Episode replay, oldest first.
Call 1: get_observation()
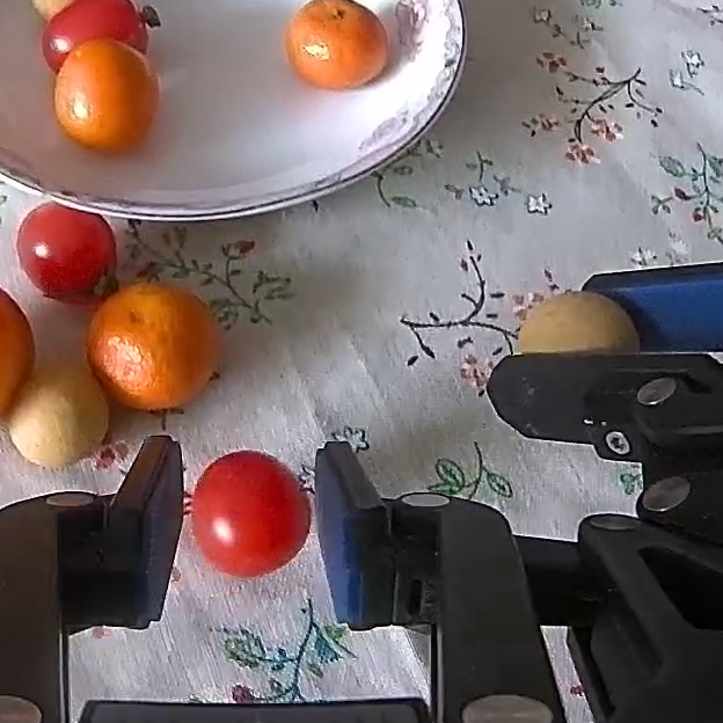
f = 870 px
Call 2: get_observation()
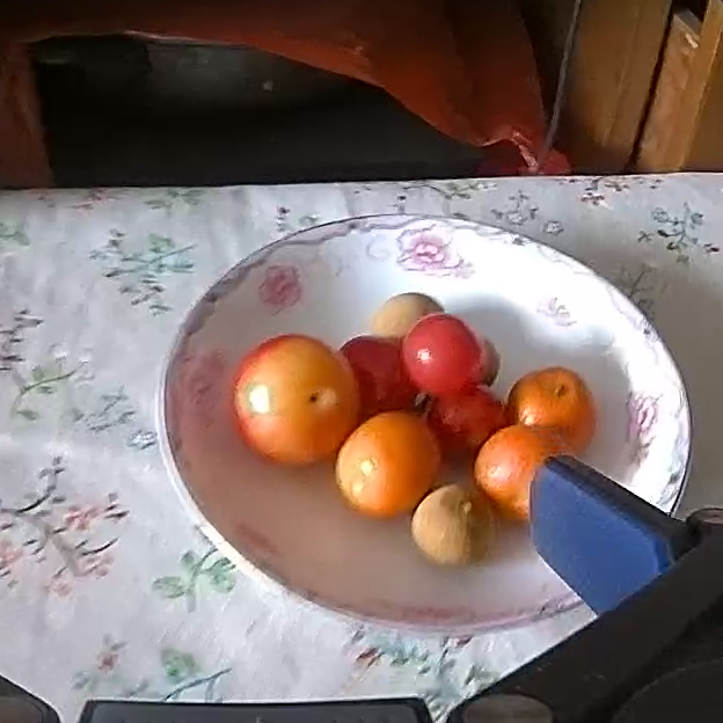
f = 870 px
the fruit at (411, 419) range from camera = 0.272 meters
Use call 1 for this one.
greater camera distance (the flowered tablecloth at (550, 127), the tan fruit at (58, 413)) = the flowered tablecloth
